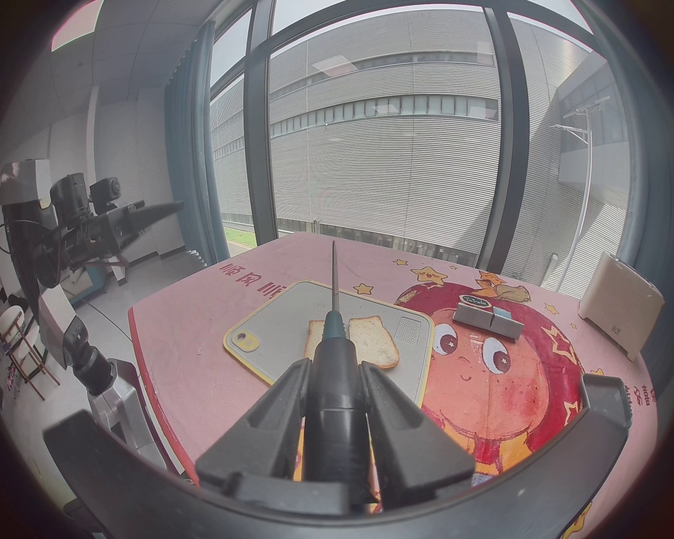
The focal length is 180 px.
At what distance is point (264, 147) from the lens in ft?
3.631

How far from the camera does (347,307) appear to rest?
0.955 feet

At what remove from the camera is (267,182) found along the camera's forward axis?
4.041 ft

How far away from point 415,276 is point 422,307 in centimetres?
10.8

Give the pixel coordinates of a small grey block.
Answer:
(488, 319)

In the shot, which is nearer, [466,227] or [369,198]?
[466,227]

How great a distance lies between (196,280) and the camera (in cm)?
36.6

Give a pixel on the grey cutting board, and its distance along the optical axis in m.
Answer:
(281, 315), 0.271 m

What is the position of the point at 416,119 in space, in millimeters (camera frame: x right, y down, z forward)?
(355, -678, 633)

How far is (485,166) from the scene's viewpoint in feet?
1.872

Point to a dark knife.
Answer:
[334, 281]

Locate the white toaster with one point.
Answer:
(621, 304)

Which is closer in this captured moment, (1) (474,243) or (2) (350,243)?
(2) (350,243)

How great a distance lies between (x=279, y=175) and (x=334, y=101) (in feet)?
2.087

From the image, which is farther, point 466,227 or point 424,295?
point 466,227

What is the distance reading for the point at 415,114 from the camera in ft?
2.050

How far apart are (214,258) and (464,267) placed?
2.104m

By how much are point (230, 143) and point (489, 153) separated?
198.6cm

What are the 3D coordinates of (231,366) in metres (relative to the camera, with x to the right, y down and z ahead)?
(-0.129, 0.118, 0.189)

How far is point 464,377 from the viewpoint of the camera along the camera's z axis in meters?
0.171

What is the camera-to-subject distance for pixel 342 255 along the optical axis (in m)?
0.481
